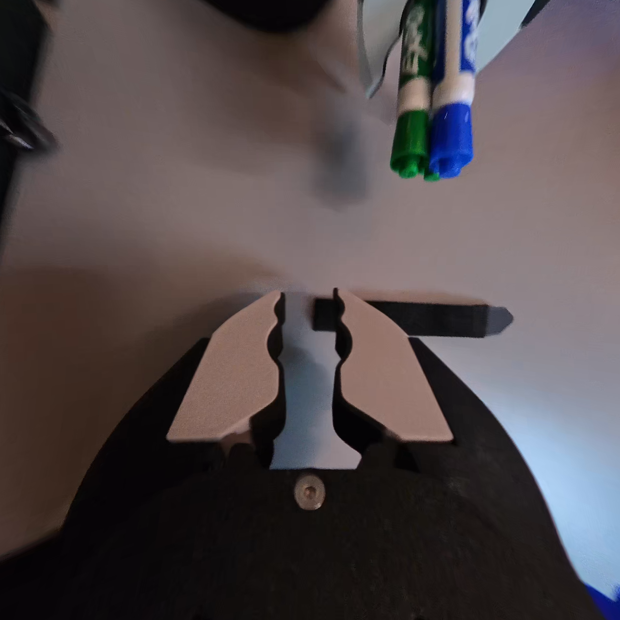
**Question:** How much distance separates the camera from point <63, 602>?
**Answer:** Point <63, 602> sits about 0.039 m away.

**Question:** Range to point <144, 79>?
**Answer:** 0.167 m from the camera.

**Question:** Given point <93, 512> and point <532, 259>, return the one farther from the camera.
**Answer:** Looks like point <532, 259>.

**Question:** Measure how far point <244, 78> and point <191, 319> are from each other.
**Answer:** Close to 0.170 m.

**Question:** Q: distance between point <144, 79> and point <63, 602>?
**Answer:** They're about 0.241 m apart.

